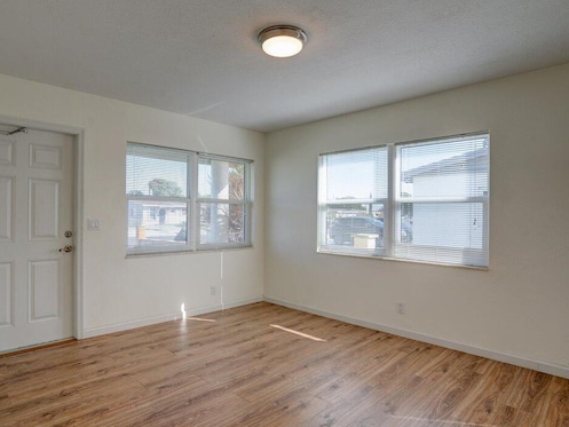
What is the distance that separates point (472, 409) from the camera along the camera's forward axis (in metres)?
2.52

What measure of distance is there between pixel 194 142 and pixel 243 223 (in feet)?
4.72

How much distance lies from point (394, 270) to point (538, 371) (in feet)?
4.85

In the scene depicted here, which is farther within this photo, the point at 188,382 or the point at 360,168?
the point at 360,168

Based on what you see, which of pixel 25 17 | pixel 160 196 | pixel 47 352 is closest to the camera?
pixel 25 17

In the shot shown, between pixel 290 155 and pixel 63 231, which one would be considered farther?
pixel 290 155

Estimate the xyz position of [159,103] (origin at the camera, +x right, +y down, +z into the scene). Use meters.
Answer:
(-1.44, -1.26, 4.03)

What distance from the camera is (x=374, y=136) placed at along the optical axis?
168 inches

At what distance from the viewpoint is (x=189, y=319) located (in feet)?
14.4

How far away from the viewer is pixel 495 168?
3431mm

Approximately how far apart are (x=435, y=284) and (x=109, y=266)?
348 cm

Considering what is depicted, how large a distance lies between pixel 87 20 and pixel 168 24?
1.73 ft

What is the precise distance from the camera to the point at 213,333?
3.90 meters

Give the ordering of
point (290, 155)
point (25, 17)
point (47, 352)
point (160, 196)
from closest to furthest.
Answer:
point (25, 17) < point (47, 352) < point (160, 196) < point (290, 155)

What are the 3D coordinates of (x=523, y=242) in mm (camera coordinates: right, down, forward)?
(2087, 254, 3269)

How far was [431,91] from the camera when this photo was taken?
3718 millimetres

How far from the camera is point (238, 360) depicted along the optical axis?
322 cm

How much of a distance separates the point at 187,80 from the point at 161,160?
4.34 feet

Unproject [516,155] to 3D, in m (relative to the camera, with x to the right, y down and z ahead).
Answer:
(2.06, -0.52, 3.32)

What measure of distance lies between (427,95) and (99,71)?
3.24 meters

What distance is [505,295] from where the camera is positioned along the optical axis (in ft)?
11.0

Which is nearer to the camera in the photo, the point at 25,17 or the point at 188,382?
the point at 25,17

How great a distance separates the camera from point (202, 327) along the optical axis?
13.4 ft
